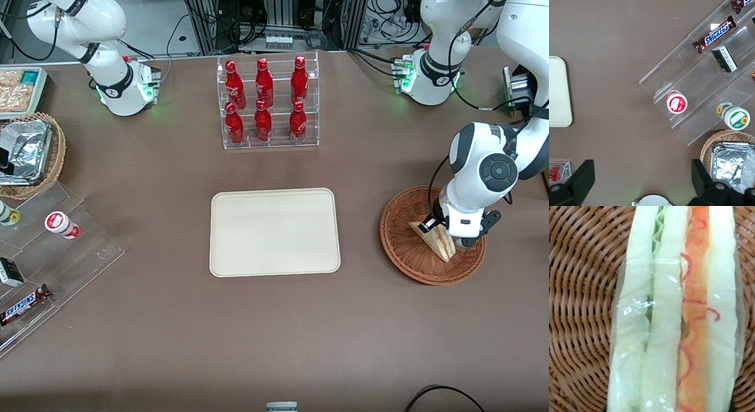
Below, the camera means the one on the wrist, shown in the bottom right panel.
**What is the depth value of the sandwich at <677, 332>?**
Around 134mm

**Guess how far the surface at <582, 410> is from the lens.**
Around 256mm

**How long would a straight line from the sandwich at <677, 332> to the surface at <659, 392> be?**
Around 24mm

**From this vantage point, how far off is the surface at <643, 322>?**
Around 137mm

